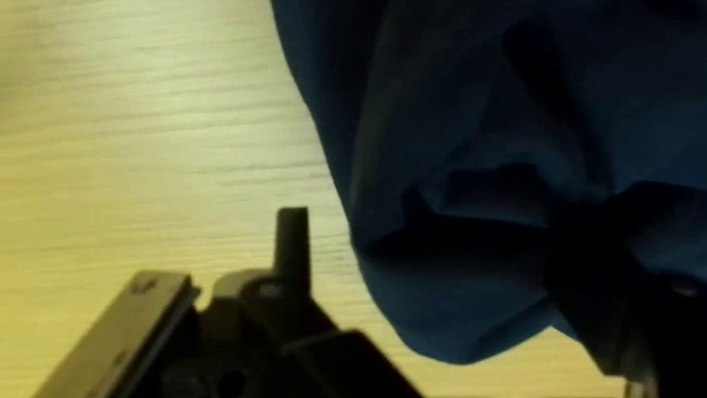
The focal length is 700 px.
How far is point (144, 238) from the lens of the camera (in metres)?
0.250

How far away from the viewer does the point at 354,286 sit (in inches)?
10.23

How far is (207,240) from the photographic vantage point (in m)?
0.250

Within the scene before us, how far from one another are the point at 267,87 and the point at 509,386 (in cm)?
15.9

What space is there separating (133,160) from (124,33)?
4.5 centimetres

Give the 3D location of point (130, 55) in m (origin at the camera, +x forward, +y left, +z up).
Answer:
(0.210, 0.068, 0.044)

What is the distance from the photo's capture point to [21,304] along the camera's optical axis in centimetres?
26.9

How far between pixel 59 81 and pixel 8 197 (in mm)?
53

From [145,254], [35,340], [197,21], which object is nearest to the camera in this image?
[197,21]

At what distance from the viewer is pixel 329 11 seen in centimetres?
17.0

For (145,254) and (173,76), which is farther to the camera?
(145,254)

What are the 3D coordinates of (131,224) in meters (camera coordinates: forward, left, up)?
(0.246, 0.079, -0.009)

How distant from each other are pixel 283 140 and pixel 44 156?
81 mm

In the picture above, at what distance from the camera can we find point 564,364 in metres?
0.280

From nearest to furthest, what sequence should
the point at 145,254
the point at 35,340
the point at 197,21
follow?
the point at 197,21 < the point at 145,254 < the point at 35,340

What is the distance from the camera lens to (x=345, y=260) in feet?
0.831

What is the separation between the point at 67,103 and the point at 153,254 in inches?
2.51

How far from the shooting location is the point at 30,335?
0.278m

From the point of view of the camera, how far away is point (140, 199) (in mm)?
240

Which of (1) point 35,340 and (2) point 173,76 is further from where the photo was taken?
(1) point 35,340

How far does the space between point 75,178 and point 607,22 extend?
17.3cm

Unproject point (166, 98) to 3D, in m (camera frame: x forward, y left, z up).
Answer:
(0.218, 0.059, 0.032)
